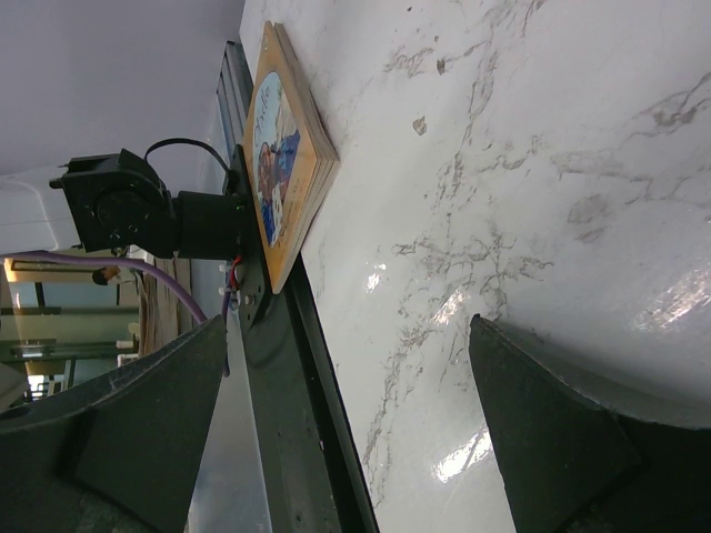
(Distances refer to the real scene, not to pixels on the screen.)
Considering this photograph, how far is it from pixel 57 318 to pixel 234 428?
3.359 metres

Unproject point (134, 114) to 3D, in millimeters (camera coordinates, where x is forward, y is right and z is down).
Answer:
(632, -320, -224)

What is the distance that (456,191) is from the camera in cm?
16.8

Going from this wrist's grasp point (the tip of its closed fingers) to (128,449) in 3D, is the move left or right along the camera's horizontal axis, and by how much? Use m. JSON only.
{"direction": "left", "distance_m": 0.042}

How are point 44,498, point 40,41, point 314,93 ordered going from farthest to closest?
point 40,41 > point 314,93 > point 44,498

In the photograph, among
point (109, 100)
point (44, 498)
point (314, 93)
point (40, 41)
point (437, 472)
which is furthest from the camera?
point (109, 100)

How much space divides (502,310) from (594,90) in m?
0.070

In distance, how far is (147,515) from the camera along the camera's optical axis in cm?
9.2

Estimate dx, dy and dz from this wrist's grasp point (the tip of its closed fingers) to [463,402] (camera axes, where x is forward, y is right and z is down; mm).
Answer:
(10, 43, 29)

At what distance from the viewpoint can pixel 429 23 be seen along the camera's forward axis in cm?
18.7

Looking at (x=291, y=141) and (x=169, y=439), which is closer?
(x=169, y=439)

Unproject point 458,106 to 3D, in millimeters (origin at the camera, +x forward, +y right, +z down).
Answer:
(168, 41, -63)

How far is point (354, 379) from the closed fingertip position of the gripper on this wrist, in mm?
93

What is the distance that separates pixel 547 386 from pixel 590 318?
37 millimetres

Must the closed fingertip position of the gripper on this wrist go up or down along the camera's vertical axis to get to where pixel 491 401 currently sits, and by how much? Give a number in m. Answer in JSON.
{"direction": "down", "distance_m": 0.019}

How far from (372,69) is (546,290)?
6.17 inches

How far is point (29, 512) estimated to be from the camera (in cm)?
6.2

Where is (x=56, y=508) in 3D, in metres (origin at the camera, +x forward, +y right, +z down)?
(0.065, -0.045, 0.037)

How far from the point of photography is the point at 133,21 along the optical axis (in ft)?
1.765

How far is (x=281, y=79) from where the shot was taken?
32.9 cm

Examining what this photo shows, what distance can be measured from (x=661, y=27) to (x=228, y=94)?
54.5 cm

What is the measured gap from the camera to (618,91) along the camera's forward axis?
113mm

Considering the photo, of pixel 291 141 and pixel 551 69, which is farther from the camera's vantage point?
pixel 291 141

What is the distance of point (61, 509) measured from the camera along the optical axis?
6.6 cm

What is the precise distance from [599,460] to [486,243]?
0.090 metres

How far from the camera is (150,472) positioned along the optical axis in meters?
0.094

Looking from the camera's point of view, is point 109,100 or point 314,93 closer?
point 314,93
